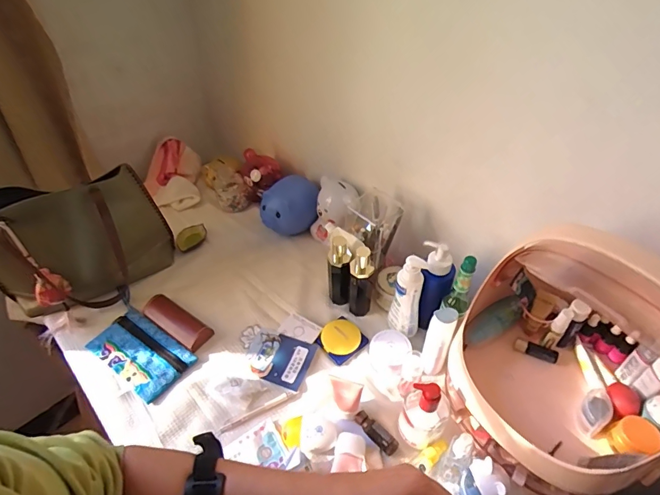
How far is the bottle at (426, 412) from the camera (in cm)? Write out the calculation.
Endpoints: (421, 382), (421, 450)
Physical size ≈ 10.5 cm
Apparent size = 450 - 382 = 68 px
Focal length ≈ 410 px
Distance = focal length · physical size / apparent size = 410 · 10.5 / 68 = 63.3 cm
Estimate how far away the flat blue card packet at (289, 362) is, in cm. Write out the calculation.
Endpoints: (299, 340), (279, 386)
Physical size ≈ 9.6 cm
Apparent size = √((299 - 279)² + (386 - 340)²) = 50 px
Distance = focal length · physical size / apparent size = 410 · 9.6 / 50 = 78.7 cm
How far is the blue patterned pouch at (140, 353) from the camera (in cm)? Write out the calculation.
Endpoints: (111, 323), (173, 383)
Physical size ≈ 16.9 cm
Apparent size = √((173 - 111)² + (383 - 323)²) = 86 px
Distance = focal length · physical size / apparent size = 410 · 16.9 / 86 = 80.6 cm
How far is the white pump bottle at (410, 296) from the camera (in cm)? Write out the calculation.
Endpoints: (413, 254), (400, 332)
Physical size ≈ 14.6 cm
Apparent size = √((413 - 400)² + (332 - 254)²) = 79 px
Distance = focal length · physical size / apparent size = 410 · 14.6 / 79 = 75.8 cm
